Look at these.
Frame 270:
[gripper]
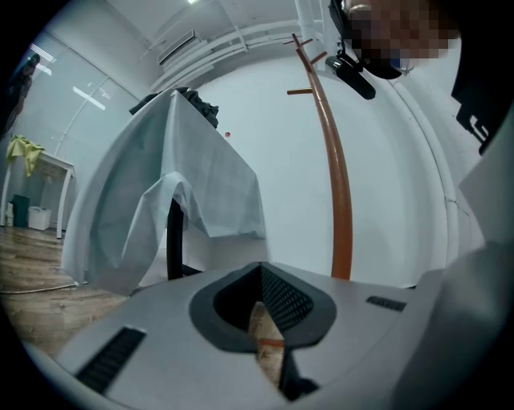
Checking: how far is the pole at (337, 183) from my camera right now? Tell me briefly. About 189 millimetres from the camera.
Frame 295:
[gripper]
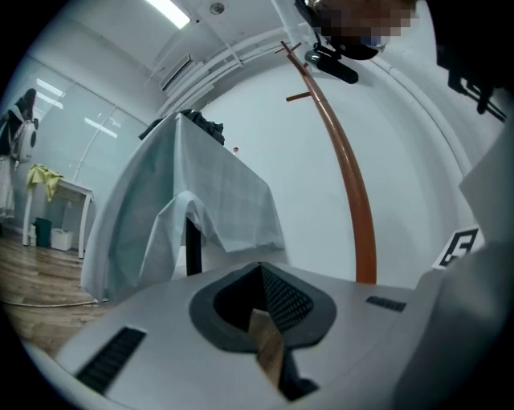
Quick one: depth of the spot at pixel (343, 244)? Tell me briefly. Depth: 513 millimetres.
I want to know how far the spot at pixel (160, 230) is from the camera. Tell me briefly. I'd estimate 154 millimetres.
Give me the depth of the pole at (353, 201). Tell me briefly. The pole at (353, 201) sits about 164 millimetres away.
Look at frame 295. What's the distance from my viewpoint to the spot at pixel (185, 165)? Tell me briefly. Approximately 207 millimetres.
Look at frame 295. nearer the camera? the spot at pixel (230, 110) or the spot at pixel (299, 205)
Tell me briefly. Pretty sure it's the spot at pixel (299, 205).
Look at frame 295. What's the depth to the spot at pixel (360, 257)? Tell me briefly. Roughly 141 millimetres.
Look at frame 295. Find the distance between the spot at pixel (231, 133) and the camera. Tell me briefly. Approximately 1044 millimetres.
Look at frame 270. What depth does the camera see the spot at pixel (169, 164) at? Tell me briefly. Estimated at 164 millimetres.
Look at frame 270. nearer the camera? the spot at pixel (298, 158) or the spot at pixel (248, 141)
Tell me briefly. The nearer one is the spot at pixel (298, 158).
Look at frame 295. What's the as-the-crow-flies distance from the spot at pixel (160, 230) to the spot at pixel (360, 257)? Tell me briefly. That's roughly 307 millimetres.
